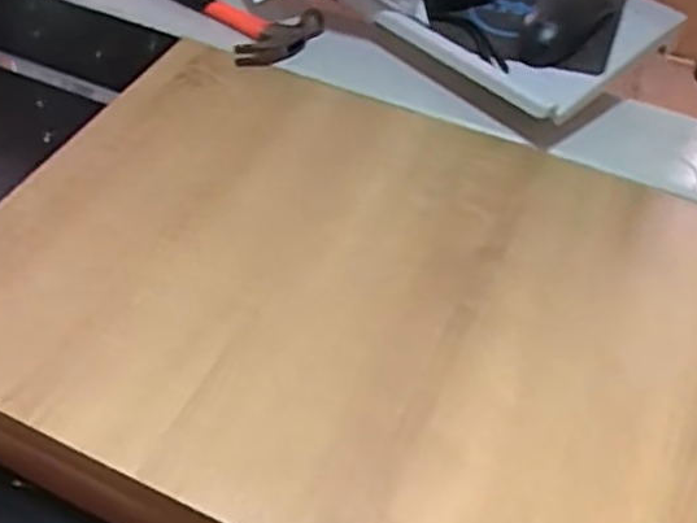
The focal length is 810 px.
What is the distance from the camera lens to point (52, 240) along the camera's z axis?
2.096 feet

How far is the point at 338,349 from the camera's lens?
604 mm

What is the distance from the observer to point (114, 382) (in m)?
0.568

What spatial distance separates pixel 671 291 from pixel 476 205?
0.172 metres

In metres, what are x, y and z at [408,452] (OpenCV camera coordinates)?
(0.040, 0.130, 0.553)

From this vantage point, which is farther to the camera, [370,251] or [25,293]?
[370,251]

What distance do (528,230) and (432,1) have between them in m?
0.287

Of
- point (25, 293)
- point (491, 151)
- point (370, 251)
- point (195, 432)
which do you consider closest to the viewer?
point (195, 432)

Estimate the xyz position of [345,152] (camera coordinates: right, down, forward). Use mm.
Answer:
(-3, -100, 736)

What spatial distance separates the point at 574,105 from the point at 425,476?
1.242ft

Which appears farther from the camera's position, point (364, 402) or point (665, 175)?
point (665, 175)

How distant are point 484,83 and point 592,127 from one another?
12.0 centimetres

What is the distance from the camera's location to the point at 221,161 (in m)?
0.726

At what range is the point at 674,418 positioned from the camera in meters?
0.577

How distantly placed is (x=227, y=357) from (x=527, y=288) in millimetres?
242

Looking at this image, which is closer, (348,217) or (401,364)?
(401,364)

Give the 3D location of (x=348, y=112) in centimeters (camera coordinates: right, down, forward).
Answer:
(0.0, -14.5, 78.4)

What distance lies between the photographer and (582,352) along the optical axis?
1.994 feet

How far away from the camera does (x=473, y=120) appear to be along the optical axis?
76.9cm

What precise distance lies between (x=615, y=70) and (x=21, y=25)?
72.2 centimetres

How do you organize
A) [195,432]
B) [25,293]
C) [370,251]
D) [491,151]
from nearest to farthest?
[195,432]
[25,293]
[370,251]
[491,151]

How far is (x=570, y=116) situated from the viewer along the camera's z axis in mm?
740

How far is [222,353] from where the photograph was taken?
59.6 cm
